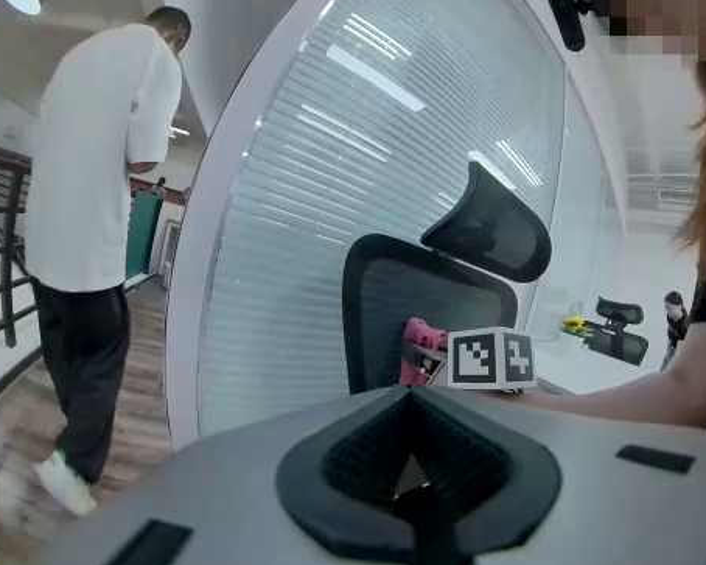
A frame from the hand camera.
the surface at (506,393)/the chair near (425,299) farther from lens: The chair near (425,299)
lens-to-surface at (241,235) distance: 14.4 inches
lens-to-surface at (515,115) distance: 23.4 inches
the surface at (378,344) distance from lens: 15.4 inches
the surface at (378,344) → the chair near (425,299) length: 5.2 inches
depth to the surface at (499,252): 17.1 inches
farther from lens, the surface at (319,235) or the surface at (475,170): The surface at (319,235)
